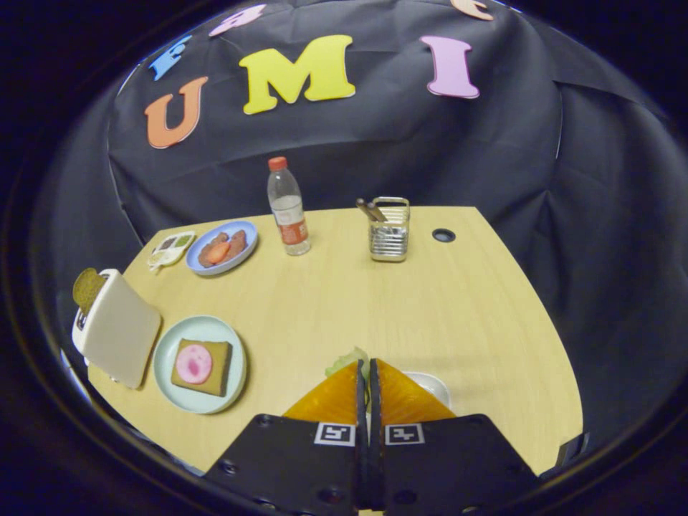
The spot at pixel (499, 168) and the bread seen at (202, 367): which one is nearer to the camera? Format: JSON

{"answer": "bread seen at (202, 367)"}

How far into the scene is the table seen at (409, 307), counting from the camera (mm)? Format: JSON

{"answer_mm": 357}

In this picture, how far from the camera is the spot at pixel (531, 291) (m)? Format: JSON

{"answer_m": 0.335}

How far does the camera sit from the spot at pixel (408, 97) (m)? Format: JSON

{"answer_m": 0.487}

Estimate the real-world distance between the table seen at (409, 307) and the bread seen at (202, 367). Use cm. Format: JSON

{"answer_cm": 35.2}

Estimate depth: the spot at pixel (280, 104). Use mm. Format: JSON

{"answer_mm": 529}

